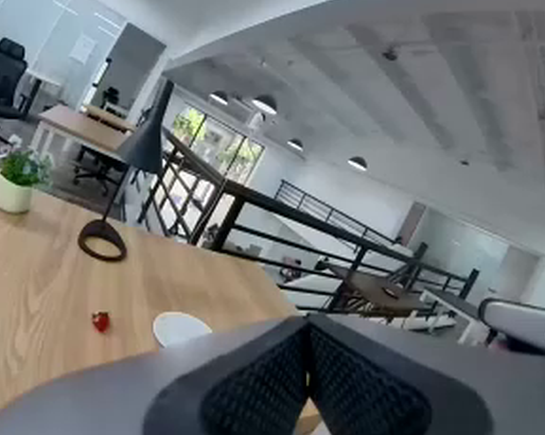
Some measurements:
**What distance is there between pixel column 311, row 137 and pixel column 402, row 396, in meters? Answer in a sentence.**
The 3D distance between pixel column 311, row 137 and pixel column 402, row 396 comes to 7.17m.

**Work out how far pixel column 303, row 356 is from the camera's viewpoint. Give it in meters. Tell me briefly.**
The scene depth at pixel column 303, row 356 is 0.10m.

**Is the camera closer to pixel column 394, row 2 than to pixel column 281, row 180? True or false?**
true

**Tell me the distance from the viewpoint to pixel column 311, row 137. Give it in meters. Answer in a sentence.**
The distance between the lens and pixel column 311, row 137 is 6.87m.

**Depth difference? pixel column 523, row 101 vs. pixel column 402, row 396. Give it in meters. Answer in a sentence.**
Compared with pixel column 402, row 396, pixel column 523, row 101 is farther from the lens by 2.48m.

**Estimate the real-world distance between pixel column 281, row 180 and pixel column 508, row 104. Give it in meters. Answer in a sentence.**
The direct distance between pixel column 281, row 180 and pixel column 508, row 104 works out to 5.09m.

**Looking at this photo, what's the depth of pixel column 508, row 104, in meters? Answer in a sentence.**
The estimated depth of pixel column 508, row 104 from the camera is 2.81m.

